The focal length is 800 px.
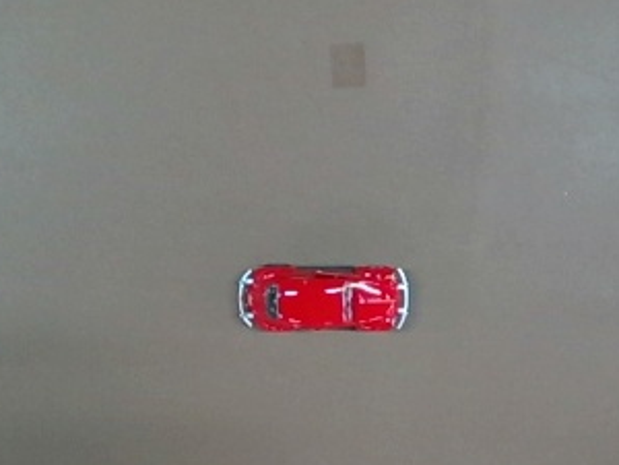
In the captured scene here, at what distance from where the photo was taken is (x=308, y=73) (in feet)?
1.867

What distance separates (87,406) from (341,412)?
183 mm

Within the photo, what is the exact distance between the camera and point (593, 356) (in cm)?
57.4

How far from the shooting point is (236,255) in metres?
0.576

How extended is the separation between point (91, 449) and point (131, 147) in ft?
0.717

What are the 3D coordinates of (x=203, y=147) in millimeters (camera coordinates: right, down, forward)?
(-73, -58, 572)

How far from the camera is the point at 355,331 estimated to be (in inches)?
22.66

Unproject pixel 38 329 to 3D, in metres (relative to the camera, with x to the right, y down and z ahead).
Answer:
(-0.192, 0.070, 0.580)

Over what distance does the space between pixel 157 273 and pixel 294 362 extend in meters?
0.116

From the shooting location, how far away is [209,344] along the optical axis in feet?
1.898

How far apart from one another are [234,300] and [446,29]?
9.54 inches

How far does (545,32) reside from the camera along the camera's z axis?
1.854 feet

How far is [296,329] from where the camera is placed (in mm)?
575

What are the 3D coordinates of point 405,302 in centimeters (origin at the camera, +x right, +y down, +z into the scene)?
(6.9, 5.1, 56.5)

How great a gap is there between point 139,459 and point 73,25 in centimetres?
30.8

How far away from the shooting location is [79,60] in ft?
1.874

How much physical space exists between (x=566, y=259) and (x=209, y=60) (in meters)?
0.290

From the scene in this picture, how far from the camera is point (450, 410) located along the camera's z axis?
0.577 metres
